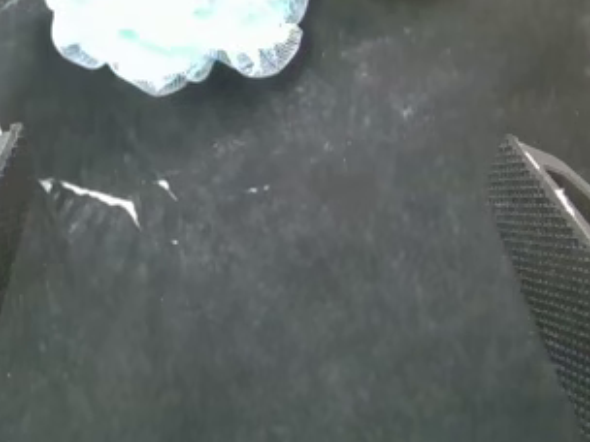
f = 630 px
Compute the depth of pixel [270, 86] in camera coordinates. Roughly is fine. 30 cm.
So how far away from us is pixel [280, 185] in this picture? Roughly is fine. 28 cm.
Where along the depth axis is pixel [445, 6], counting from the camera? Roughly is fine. 31 cm.
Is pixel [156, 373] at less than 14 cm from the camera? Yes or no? No.
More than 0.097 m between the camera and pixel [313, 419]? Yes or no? Yes.
